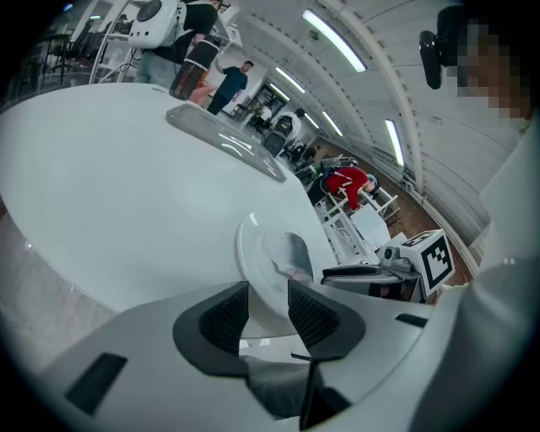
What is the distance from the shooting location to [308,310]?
0.237 feet

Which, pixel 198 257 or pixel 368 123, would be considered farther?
pixel 368 123

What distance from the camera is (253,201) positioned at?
8.28 inches

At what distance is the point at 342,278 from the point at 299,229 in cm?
13.0

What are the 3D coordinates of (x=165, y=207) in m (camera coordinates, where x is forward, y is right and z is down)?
(0.102, -0.098, -0.010)

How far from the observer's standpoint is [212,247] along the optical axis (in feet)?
0.370

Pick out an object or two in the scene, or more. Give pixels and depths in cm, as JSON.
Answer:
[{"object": "plate", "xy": [245, 252], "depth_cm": 12.8}]

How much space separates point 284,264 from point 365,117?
446.1cm

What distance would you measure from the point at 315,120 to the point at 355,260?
5555 millimetres

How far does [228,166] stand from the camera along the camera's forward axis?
227 millimetres

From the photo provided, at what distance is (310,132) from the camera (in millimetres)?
4496

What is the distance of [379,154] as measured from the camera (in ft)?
9.815

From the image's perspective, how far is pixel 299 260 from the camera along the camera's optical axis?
0.469 feet

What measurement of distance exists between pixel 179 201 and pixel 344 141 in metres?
5.879

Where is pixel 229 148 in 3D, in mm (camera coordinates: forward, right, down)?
(266, -91, -160)

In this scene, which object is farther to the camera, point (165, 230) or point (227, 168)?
point (227, 168)

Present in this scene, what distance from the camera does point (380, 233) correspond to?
0.960 m

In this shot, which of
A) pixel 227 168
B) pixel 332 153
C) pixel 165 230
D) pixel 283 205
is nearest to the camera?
pixel 165 230
